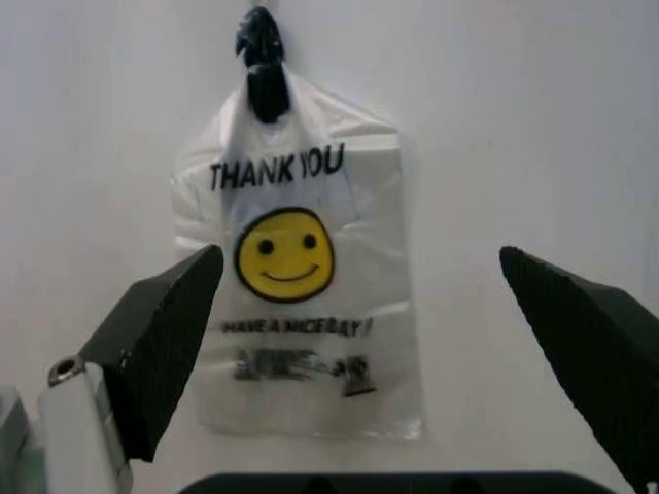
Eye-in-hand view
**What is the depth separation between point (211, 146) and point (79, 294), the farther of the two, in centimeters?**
10.2 cm.

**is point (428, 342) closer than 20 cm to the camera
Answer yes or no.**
No.

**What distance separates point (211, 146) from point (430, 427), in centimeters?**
37.5 cm.

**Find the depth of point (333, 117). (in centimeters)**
37.7 cm.

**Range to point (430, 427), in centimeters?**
41.1 cm.

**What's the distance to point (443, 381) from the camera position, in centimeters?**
39.9 cm.

